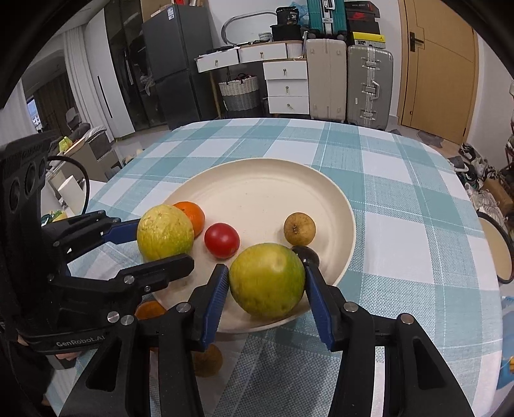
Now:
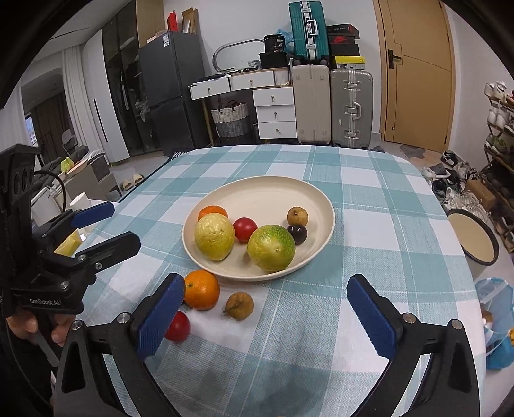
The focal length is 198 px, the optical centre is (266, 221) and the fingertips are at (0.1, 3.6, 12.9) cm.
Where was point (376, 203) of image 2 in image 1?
[407, 206]
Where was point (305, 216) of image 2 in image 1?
[310, 232]
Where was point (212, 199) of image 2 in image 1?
[191, 188]
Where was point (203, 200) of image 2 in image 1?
[181, 188]
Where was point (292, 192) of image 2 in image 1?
[296, 183]
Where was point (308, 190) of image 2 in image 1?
[318, 182]
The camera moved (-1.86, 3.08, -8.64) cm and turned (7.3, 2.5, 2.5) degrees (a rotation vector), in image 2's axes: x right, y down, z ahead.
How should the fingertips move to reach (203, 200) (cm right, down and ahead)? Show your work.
Same point in image 1: (181, 188)
Lens distortion: too large to triangulate
Estimated depth: about 30.9 cm
Right of the camera: about -10.3 cm
Down from the camera: about -3.4 cm
From the fingertips = (right, down, depth) - fingertips = (-10.3, -3.4, 30.9) - (0.1, 3.6, 12.9) = (-10.4, -7.0, 18.0) cm
Between the fingers? no
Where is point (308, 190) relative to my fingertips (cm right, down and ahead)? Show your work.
Same point in image 1: (318, 182)
Lens distortion: small
With the camera's turn undone = (318, 182) rotated by (-7.3, -2.5, -2.5) degrees = (307, 206)
Parallax in y = 206 - 190 = 16 px
Pixels from centre = 206 - 221 = -15 px
Depth = (focal length * move down - pixels from centre * move ahead) / parallax = (198 * 3.08 - (-15) * (-8.64)) / 16 = (609.84 - 129.6) / 16 = 480.24 / 16 = 30.0 cm
Right of the camera: about 6.5 cm
Down from the camera: about -4.9 cm
From the fingertips = (right, down, depth) - fingertips = (6.5, -4.9, 30.0) - (0.1, 3.6, 12.9) = (6.4, -8.5, 17.1) cm
Between the fingers? no
